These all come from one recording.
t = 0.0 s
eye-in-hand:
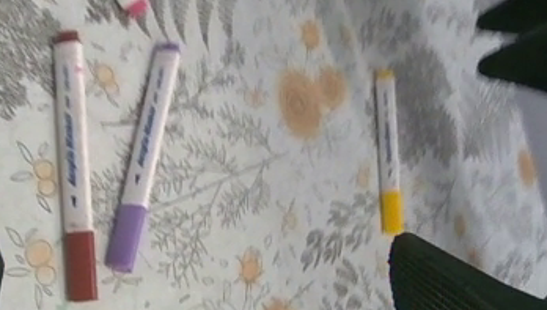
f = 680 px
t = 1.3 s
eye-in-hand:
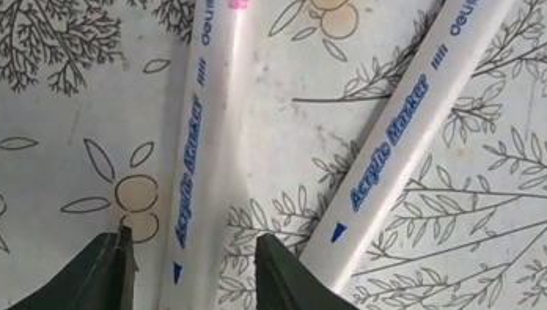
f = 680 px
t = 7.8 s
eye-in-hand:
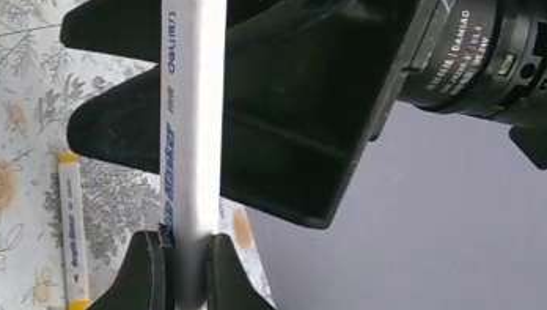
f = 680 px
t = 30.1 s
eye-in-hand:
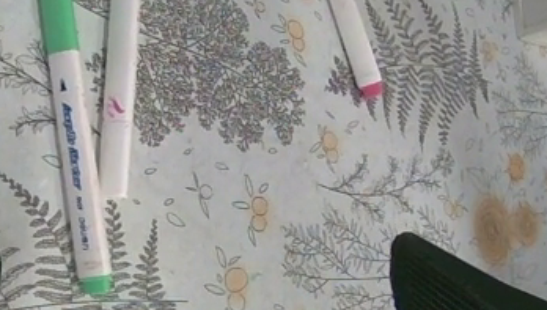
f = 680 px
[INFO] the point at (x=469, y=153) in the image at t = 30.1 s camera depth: 44.3 cm
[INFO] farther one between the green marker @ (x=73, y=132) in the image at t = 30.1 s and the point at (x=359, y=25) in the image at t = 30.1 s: the point at (x=359, y=25) in the image at t = 30.1 s
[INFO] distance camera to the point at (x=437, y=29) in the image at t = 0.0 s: 62.3 cm
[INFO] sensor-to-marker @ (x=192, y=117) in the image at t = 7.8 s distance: 13.7 cm
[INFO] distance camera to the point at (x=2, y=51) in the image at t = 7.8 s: 39.5 cm
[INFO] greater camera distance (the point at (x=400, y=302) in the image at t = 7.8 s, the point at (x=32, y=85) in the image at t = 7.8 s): the point at (x=400, y=302) in the image at t = 7.8 s
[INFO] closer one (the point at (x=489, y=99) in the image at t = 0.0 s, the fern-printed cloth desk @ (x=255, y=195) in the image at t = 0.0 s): the fern-printed cloth desk @ (x=255, y=195) in the image at t = 0.0 s
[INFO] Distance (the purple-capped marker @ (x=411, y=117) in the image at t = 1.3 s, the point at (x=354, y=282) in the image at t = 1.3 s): 4.6 cm
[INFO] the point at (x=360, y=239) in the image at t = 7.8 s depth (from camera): 74.1 cm
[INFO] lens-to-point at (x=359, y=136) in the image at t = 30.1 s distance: 37.3 cm
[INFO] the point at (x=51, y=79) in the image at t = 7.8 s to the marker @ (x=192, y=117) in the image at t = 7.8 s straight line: 32.7 cm
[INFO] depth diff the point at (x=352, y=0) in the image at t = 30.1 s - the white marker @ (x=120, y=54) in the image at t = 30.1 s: 10.1 cm
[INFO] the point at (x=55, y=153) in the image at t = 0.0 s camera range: 29.6 cm
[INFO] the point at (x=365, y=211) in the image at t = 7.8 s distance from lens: 73.3 cm
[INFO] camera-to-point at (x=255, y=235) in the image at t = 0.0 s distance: 38.6 cm
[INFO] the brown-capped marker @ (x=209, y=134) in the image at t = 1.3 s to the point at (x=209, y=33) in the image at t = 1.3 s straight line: 2.1 cm
